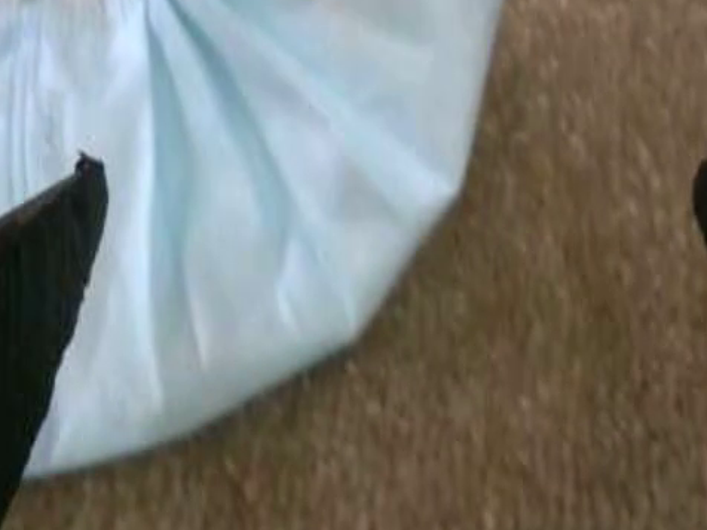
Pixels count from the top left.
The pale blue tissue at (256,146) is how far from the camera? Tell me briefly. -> Roughly 144 mm.
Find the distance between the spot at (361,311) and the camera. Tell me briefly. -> About 136 mm.
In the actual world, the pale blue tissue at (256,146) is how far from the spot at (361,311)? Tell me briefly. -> Best guess: 33 mm.
